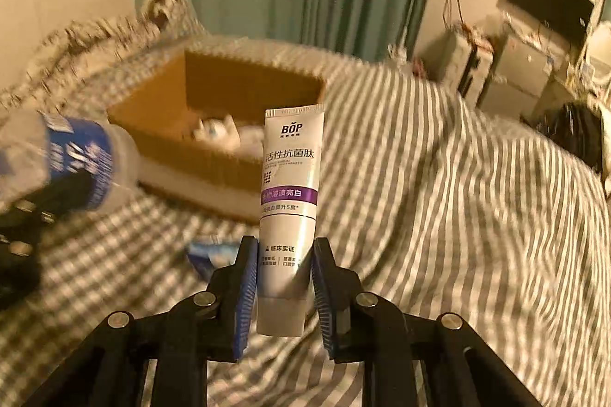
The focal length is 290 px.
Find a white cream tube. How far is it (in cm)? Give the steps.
Position in the image: (293, 131)
Edges: (260, 217), (315, 221)
Size in pixels = √((315 − 260)² + (221 − 217)²) = 55 px
Physical size ≈ 2.4 cm
Distance = focal length × physical size / size in pixels = 290 × 2.4 / 55 = 12.7 cm
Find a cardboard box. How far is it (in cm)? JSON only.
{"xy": [196, 85], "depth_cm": 42.1}
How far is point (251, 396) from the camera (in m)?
0.184
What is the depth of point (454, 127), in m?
0.400
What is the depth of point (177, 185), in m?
0.301
